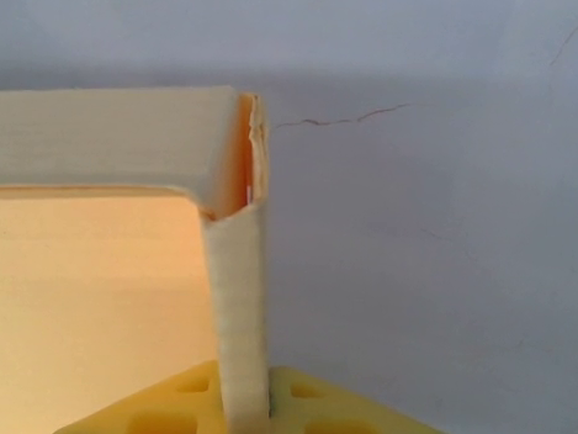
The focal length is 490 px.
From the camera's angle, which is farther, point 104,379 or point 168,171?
point 104,379

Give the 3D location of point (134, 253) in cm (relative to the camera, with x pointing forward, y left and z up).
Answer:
(9.6, 3.1, -0.7)

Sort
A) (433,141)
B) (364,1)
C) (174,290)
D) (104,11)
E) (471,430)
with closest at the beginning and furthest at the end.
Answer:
(174,290), (471,430), (433,141), (364,1), (104,11)

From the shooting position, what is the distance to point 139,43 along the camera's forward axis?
0.932 ft

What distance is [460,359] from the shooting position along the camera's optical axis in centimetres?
18.6

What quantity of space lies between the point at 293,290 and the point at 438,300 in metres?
0.06

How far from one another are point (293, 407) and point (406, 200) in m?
0.16

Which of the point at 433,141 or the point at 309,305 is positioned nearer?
the point at 309,305

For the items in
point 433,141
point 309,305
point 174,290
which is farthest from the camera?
point 433,141

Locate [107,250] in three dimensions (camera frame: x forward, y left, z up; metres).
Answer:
(0.096, 0.037, -0.007)

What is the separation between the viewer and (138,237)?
94mm

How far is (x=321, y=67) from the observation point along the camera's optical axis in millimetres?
255

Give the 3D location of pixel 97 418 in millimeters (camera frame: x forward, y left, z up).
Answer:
(68, 28, -29)

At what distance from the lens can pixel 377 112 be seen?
0.24 metres

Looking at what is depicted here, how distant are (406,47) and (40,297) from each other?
0.708ft

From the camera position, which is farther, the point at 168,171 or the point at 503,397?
the point at 503,397

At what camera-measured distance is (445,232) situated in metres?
0.21

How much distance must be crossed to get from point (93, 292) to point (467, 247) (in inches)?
6.05

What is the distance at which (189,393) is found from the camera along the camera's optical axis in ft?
0.25

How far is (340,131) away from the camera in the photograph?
0.24m

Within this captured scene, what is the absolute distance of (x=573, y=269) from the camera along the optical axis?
19.4 cm

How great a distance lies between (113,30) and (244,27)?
0.09m

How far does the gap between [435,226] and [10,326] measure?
16.4cm
